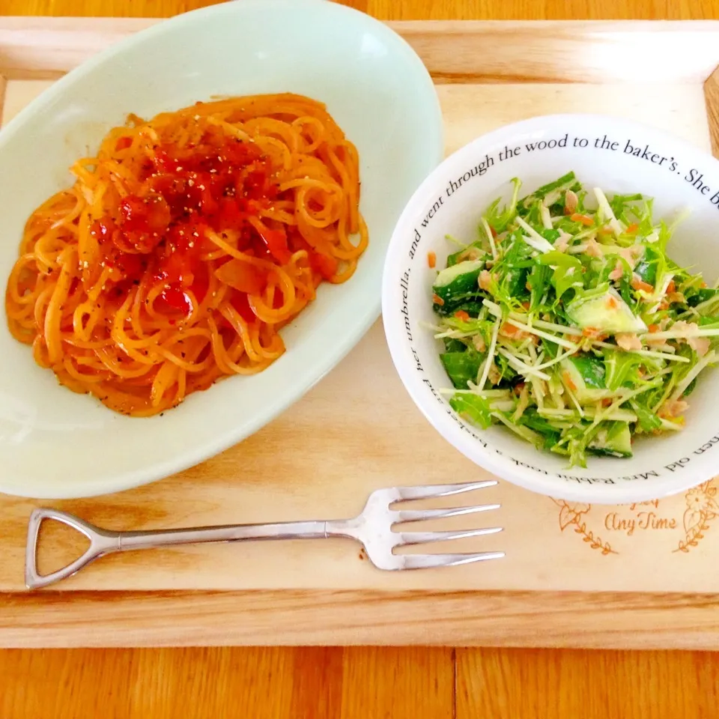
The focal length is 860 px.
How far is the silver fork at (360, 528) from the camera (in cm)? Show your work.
Edge pixels: (23, 558), (500, 528)
Actual size ≈ 18.2 cm
Size in the image = √((500 - 23)² + (558 - 528)²) = 478 px
Distance from the camera = focal length · actual size / size in the image = 860 · 18.2 / 478 = 32.7 cm
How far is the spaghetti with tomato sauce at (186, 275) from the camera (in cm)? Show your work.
Edge pixels: (18, 250), (364, 250)
Actual size ≈ 14.8 cm
Size in the image = 364 - 18 = 346 px
Distance from the camera = focal length · actual size / size in the image = 860 · 14.8 / 346 = 36.8 cm
